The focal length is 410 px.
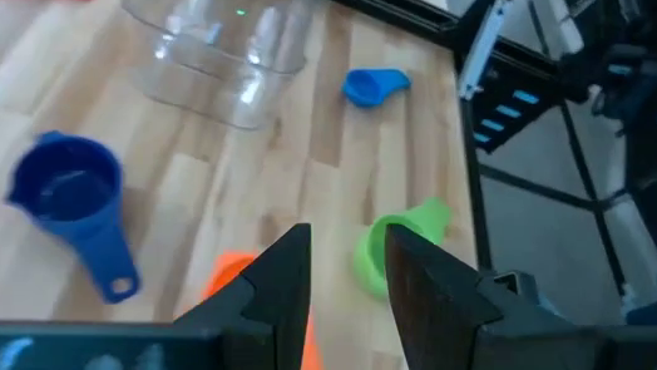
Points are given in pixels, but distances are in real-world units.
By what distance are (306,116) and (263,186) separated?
11.7 centimetres

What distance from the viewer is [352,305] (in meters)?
0.402

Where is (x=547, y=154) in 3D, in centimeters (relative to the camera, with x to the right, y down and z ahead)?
(115.2, -16.0, 216.2)

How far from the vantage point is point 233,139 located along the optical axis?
0.437 metres

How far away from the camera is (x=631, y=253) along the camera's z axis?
6.670 feet

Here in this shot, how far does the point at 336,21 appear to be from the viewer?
606 mm

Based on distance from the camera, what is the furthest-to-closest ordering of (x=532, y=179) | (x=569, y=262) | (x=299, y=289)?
(x=532, y=179), (x=569, y=262), (x=299, y=289)

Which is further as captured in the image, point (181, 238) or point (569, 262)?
point (569, 262)

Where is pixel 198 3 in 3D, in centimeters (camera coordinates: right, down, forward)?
(-16.8, -23.5, 51.1)

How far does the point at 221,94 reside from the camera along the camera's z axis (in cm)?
41.8

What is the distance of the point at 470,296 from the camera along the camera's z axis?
0.224ft

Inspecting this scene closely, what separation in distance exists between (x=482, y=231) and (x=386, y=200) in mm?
135

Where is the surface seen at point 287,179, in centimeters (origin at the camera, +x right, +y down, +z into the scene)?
(-4.4, -0.6, 44.0)

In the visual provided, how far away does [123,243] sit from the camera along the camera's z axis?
30.5 centimetres

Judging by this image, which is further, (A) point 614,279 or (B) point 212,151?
(A) point 614,279

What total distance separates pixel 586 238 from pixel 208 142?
2067 mm

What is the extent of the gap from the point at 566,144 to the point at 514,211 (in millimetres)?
735

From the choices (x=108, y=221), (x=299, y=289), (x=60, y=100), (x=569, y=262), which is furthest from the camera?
(x=569, y=262)

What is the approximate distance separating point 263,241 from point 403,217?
0.142m

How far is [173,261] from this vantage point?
355mm

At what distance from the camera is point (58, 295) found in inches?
12.14

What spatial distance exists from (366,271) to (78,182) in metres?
0.271
